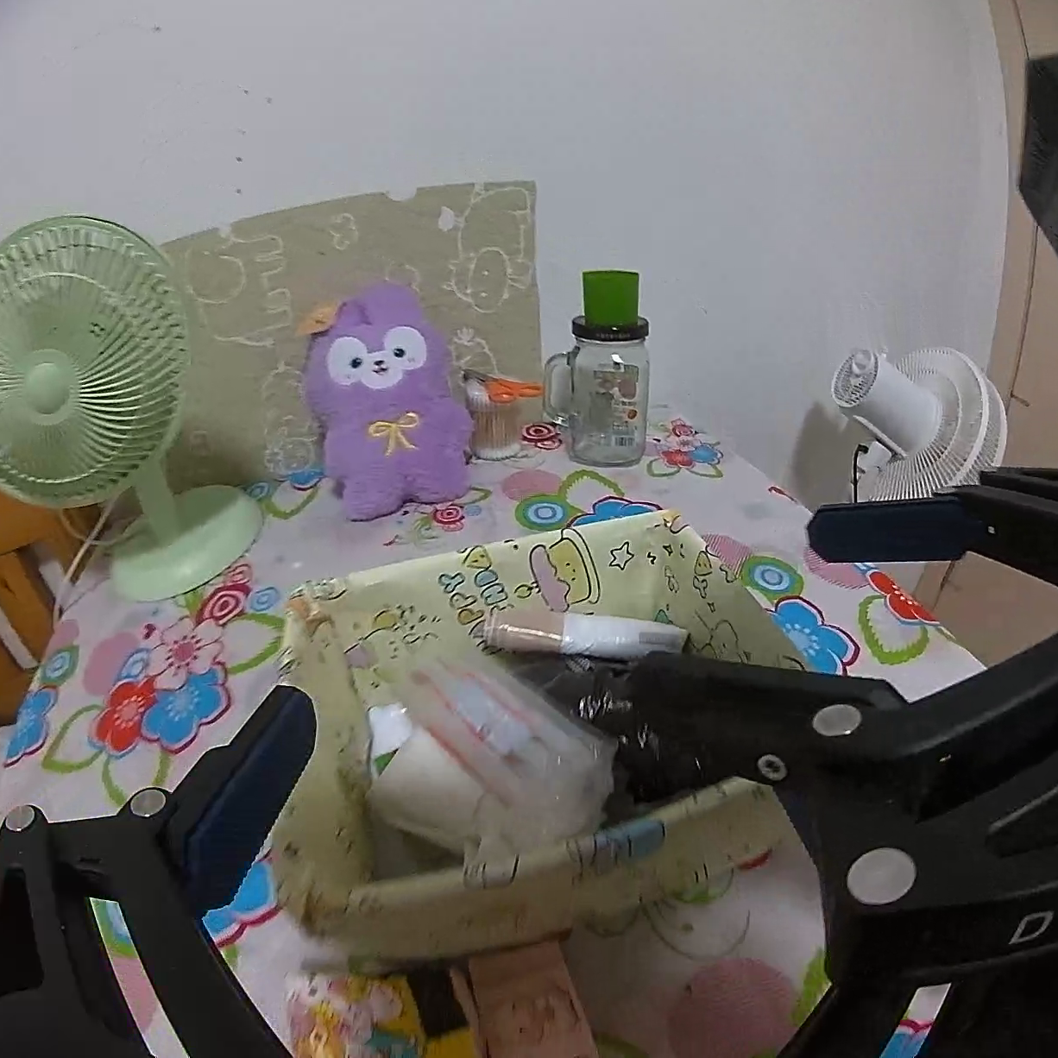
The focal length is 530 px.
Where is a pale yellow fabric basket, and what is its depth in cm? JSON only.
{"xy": [432, 592], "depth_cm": 24.6}
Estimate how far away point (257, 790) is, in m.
0.079
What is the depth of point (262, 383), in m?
0.493
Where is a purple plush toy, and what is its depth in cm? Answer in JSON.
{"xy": [385, 402], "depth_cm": 43.5}
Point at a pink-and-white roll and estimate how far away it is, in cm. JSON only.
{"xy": [579, 631], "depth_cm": 24.5}
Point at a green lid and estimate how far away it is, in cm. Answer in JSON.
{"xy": [611, 299], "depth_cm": 43.5}
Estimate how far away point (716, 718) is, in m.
0.079
